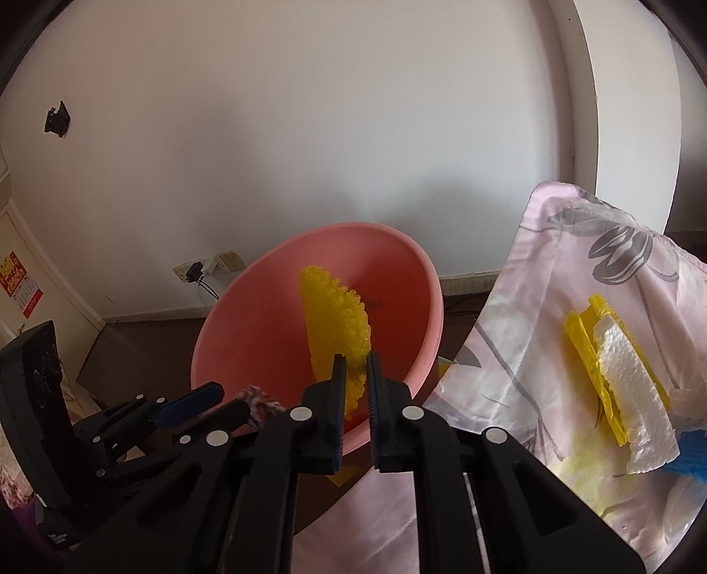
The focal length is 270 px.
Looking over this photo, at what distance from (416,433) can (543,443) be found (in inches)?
3.97

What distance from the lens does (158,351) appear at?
4.219 feet

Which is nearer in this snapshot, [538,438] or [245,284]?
[538,438]

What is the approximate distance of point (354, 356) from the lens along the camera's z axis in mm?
120

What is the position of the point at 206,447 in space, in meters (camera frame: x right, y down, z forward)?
(-0.043, 0.045, 0.060)

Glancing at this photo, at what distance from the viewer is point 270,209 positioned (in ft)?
2.270

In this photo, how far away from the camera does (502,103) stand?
0.371 metres

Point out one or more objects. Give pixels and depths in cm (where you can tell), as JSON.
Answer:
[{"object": "yellow foam net", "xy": [335, 322]}, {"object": "basin", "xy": [398, 274], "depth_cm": 25.2}, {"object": "floral pink sheet", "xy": [552, 286], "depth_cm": 16.4}, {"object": "wad", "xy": [260, 403]}]

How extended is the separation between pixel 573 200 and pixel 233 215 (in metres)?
0.795

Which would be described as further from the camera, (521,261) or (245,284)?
(245,284)

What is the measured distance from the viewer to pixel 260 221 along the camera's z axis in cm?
73.0

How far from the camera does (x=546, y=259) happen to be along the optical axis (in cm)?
18.0

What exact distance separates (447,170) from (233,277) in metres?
0.802

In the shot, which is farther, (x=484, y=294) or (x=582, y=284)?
(x=484, y=294)

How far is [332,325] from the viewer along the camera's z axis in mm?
129

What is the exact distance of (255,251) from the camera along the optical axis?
0.827 meters

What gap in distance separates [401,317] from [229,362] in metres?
0.197

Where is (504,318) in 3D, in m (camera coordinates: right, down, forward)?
(0.102, 0.018, 0.165)
